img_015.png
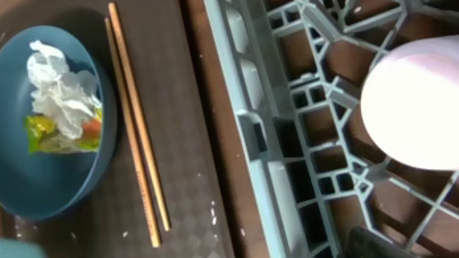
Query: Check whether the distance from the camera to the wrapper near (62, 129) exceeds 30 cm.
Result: yep
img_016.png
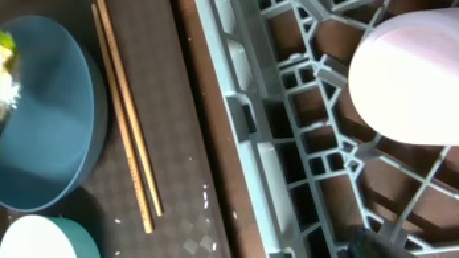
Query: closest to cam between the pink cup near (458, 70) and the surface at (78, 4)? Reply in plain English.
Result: The pink cup near (458, 70) is in front.
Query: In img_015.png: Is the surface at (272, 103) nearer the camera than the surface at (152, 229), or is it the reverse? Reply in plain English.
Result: the surface at (272, 103)
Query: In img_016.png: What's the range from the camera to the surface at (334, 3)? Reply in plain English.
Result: Roughly 32.7 cm from the viewpoint.
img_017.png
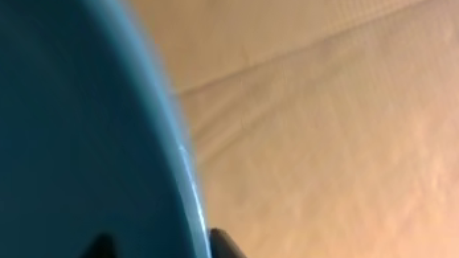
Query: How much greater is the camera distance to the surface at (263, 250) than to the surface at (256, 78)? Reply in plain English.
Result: The gap is 7.6 cm.
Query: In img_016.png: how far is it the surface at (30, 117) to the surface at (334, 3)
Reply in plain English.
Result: 33.9 cm or so.
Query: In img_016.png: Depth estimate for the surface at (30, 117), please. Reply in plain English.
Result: Roughly 46.1 cm from the viewpoint.
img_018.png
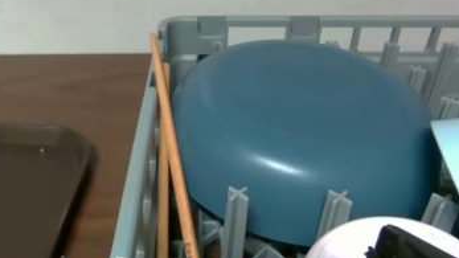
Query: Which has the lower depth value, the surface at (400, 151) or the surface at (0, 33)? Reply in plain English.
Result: Closer: the surface at (400, 151)
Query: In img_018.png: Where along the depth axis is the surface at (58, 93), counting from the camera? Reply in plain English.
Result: Roughly 49.4 cm.
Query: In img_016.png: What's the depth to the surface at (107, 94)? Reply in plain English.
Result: That's 41.9 cm.
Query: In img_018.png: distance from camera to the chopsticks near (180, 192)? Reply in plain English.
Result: Roughly 25.6 cm from the viewpoint.
